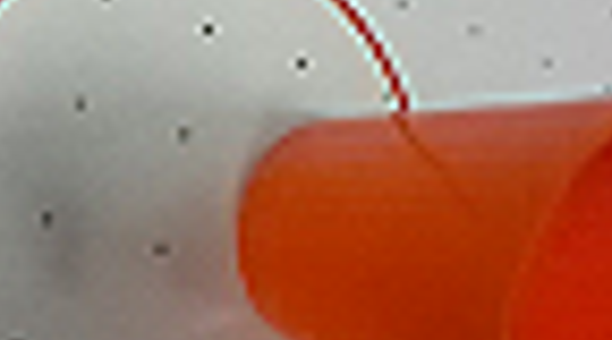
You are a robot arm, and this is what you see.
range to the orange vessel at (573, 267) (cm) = 17.2
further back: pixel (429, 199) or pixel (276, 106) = pixel (276, 106)
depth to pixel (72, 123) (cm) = 16.2
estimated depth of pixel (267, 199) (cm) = 17.3
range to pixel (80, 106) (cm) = 16.4
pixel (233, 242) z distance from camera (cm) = 18.0
